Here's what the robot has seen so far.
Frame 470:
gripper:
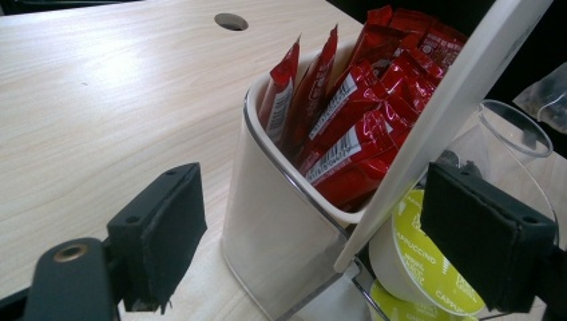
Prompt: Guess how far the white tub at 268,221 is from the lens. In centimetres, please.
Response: ~13.0 cm

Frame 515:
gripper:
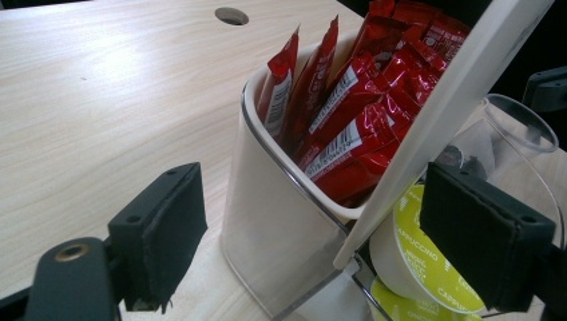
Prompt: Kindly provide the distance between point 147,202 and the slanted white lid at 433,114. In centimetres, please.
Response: ~6.5 cm

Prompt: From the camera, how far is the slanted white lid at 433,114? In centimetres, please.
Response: ~5.3 cm

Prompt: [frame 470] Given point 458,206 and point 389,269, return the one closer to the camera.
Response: Point 458,206

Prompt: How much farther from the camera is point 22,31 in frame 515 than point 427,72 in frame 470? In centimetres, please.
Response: 14.4 cm

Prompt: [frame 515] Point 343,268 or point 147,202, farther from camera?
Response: Point 343,268

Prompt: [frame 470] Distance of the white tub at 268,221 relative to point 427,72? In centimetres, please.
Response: ~10.9 cm

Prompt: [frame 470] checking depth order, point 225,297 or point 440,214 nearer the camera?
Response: Point 440,214

